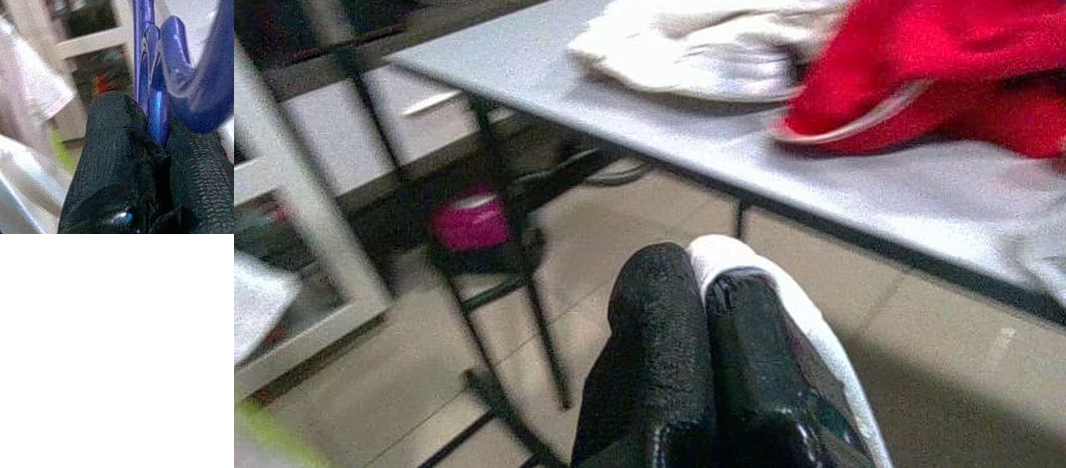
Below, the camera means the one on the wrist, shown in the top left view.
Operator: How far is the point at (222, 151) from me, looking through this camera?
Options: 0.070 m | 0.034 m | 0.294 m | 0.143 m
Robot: 0.070 m
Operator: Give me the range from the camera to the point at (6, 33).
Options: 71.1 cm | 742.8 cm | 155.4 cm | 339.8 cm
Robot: 71.1 cm
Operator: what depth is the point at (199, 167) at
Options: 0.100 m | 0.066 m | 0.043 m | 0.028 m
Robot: 0.066 m
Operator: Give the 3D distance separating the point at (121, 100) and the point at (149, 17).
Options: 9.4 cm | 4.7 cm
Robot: 4.7 cm
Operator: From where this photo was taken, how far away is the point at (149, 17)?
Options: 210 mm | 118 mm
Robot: 118 mm
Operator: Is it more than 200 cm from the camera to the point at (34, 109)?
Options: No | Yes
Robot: No
